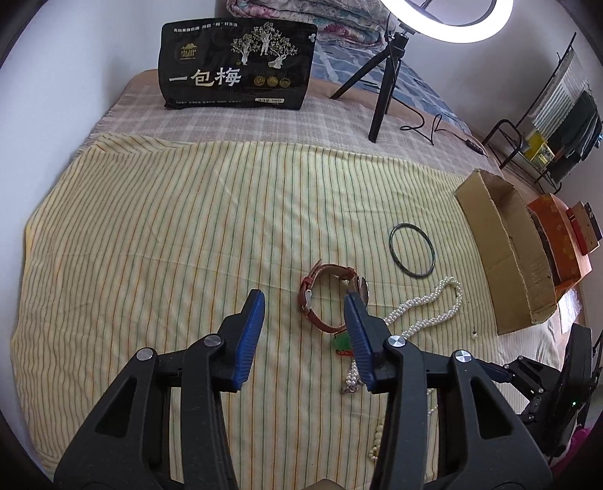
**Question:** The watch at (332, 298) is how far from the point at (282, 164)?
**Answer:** About 6.4 inches.

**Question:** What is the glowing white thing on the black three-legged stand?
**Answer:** It is a ring light on a tripod.

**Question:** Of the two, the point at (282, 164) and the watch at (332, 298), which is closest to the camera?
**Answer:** The watch at (332, 298).

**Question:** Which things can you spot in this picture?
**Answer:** There is a watch, a string of white beads, a dark ring-shaped band, a black printed bag, a ring light on a tripod, an open cardboard box and a striped cloth.

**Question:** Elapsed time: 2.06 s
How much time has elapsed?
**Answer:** 2.06 seconds

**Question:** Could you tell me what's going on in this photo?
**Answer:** A two-fingered black gripper with blue tips is held over a striped cloth with some jewellery and a watch on it, while a bag, a ring light and a cardboard box sit around the edges.

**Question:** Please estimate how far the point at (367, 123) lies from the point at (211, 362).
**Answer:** About 16.7 inches.

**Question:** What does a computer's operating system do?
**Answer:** It manages the hardware and runs programs.

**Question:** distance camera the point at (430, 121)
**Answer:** About 18.8 inches.

